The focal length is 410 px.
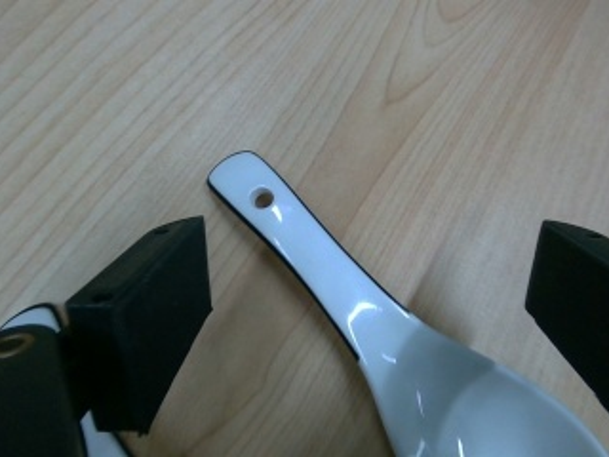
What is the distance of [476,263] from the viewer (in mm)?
124

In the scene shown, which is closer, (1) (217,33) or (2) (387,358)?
(2) (387,358)

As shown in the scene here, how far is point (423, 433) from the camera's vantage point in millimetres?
98

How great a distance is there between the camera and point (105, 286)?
68mm

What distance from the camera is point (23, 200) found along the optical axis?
4.77 inches

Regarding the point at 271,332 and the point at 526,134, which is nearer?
the point at 271,332

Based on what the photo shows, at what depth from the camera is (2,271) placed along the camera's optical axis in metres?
0.115

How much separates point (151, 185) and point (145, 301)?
0.208 feet

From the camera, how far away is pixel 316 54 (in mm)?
145

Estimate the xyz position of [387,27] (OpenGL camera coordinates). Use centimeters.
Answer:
(3.1, 7.5, -15.1)

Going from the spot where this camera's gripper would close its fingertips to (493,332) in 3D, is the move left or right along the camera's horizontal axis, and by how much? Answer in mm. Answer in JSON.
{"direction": "right", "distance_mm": 38}

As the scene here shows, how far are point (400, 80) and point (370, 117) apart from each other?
0.020 meters

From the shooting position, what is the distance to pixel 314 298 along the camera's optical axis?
10.8cm

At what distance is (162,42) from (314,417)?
0.128 meters

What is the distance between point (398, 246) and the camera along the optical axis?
0.408 ft

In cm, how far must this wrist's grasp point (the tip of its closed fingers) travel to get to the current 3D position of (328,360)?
3.2

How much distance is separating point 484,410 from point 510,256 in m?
0.050

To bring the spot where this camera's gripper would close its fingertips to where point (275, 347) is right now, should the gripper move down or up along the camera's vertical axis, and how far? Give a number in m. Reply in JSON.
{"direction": "down", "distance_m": 0.026}

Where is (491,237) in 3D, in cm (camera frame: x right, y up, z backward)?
(5.9, -0.3, -12.7)

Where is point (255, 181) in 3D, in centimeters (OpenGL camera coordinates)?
(-1.4, 1.3, -11.9)

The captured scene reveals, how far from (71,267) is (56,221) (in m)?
0.015

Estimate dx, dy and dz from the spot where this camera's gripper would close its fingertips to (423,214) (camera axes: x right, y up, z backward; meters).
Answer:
(0.020, 0.011, -0.017)

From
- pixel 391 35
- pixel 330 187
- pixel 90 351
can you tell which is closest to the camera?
pixel 90 351

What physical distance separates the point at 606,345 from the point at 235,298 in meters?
0.087

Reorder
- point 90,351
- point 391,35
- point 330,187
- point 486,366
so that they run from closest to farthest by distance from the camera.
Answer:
point 90,351
point 486,366
point 330,187
point 391,35

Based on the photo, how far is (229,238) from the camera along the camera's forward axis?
0.122 meters
